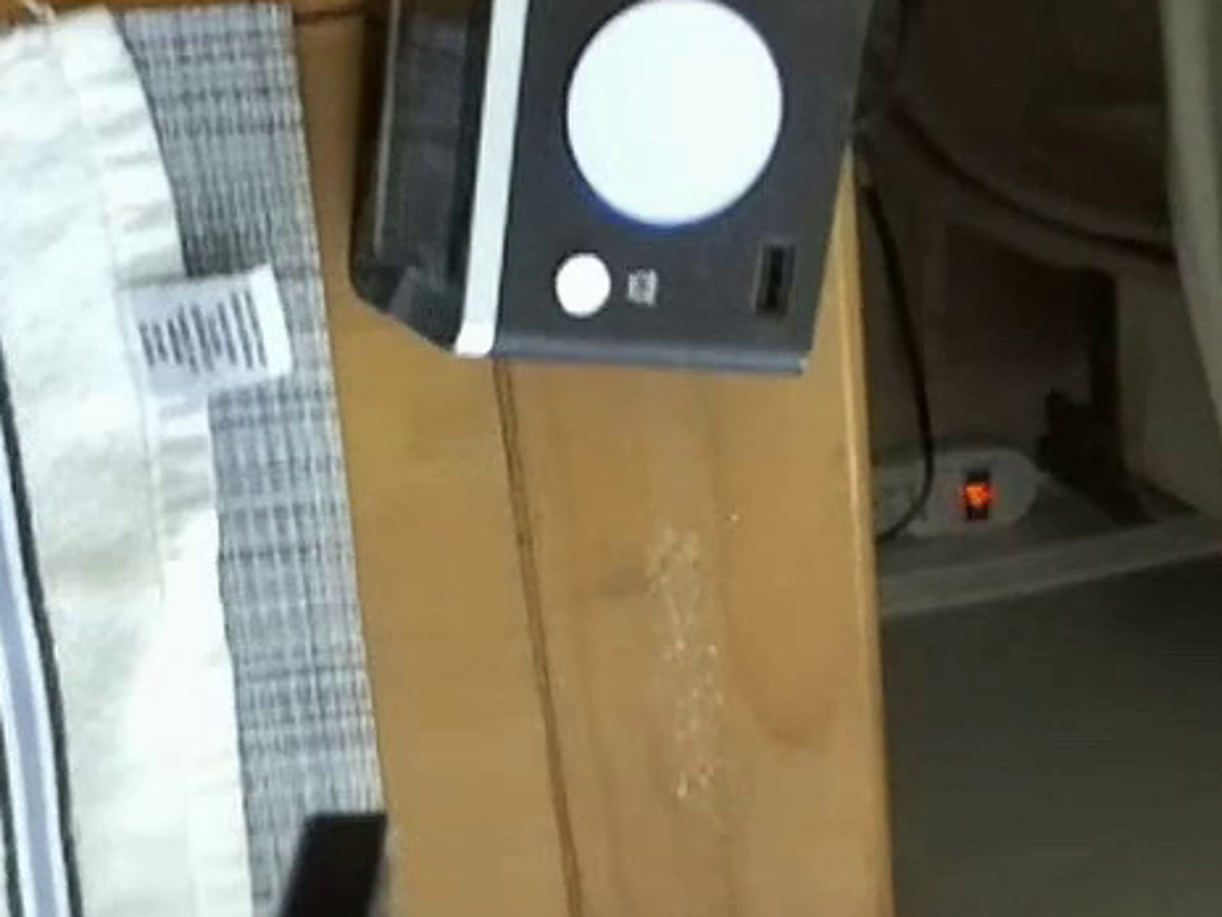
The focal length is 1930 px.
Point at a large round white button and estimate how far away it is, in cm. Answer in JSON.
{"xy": [672, 114], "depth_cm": 34.2}
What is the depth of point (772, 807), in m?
0.490
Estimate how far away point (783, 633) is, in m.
0.470
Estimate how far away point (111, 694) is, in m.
0.443
